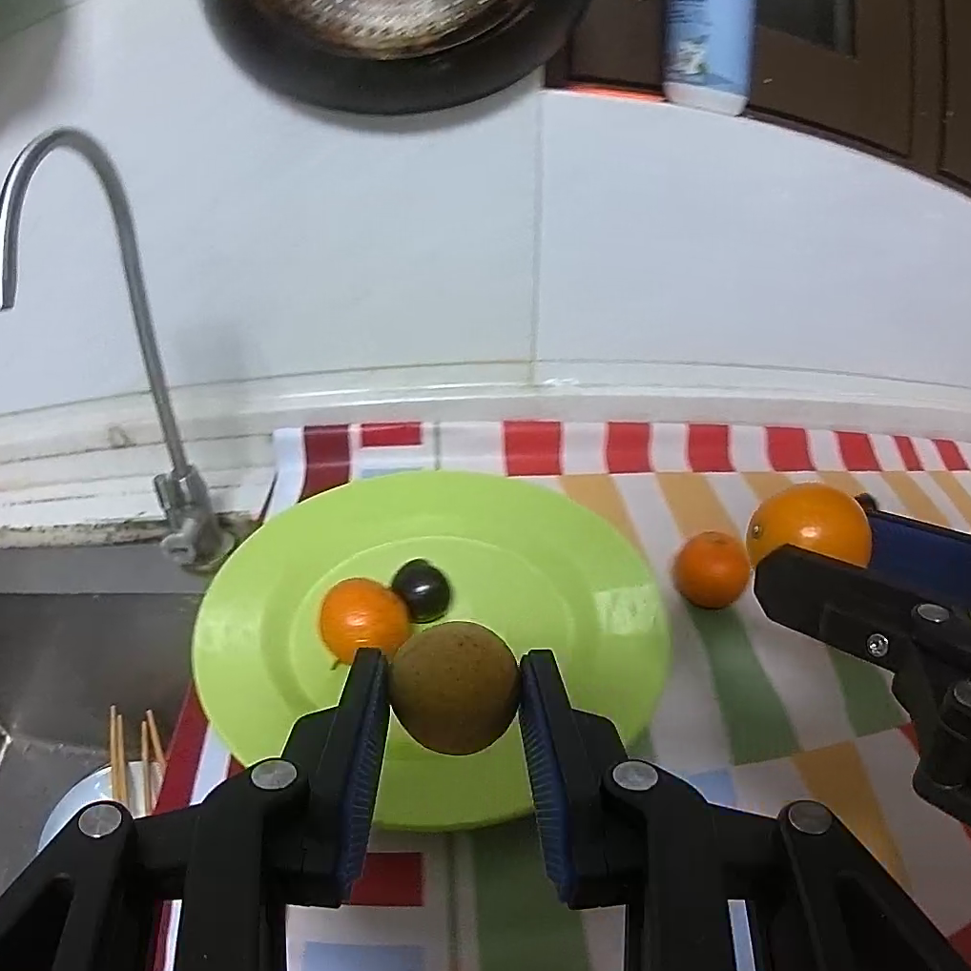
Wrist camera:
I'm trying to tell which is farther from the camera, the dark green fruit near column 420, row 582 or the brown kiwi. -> dark green fruit
